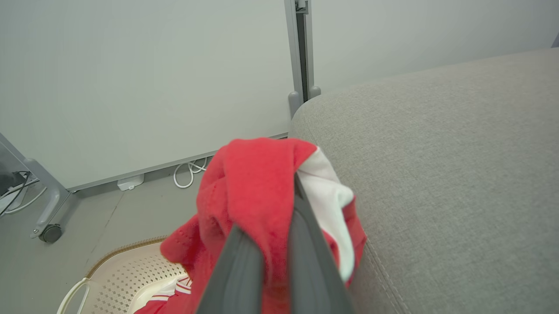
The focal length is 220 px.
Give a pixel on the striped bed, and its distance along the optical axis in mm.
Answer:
can't see any striped bed
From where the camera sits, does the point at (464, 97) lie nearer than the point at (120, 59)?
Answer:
yes
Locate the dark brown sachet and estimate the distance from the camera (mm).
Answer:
not in this picture
